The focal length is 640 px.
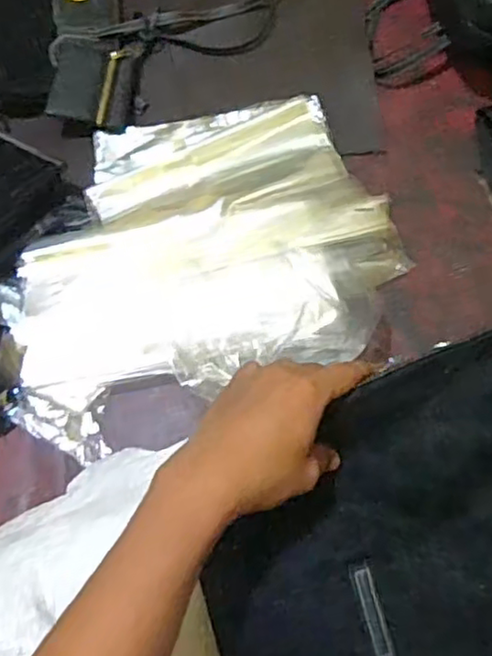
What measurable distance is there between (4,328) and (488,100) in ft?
2.263

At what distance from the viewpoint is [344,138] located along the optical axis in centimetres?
84.9

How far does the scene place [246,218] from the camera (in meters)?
0.769

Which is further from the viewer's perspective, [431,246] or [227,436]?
[431,246]

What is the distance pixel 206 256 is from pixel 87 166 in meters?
0.229

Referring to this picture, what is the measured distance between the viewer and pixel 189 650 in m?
0.507

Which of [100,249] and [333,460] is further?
[100,249]

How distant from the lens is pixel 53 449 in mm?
760

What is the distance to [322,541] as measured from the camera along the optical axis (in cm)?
48.7

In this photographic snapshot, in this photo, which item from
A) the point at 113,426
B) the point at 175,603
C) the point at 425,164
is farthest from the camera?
the point at 425,164

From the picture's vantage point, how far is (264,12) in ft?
2.923

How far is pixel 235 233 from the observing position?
760mm

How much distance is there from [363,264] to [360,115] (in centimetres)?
22.1

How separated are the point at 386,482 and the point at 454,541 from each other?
2.34 inches

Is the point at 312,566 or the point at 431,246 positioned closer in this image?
the point at 312,566

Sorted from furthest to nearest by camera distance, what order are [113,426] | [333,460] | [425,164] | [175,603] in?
[425,164]
[113,426]
[333,460]
[175,603]

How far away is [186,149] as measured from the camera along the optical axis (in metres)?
0.847

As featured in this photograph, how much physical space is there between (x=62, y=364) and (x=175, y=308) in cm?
14.9

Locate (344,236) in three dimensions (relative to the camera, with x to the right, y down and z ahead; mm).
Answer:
(120, -116, 777)

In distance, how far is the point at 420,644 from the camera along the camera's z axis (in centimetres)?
46.8

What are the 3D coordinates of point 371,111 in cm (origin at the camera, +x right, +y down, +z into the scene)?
(17.2, -30.1, 84.6)

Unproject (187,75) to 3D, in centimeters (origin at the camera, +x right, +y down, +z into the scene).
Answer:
(-8.4, -36.8, 88.8)

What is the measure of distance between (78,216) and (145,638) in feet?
1.828
